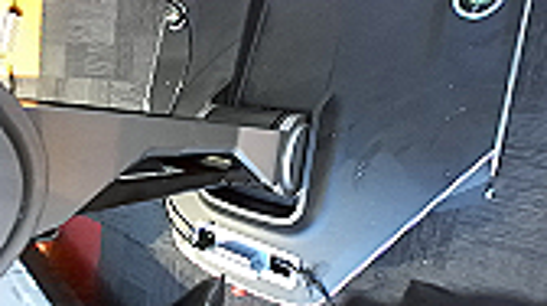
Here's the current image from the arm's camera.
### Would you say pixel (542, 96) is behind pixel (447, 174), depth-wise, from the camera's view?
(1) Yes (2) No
(1)

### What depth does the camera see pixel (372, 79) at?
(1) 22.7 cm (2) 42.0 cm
(2)

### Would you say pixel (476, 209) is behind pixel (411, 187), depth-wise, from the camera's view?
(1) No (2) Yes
(2)

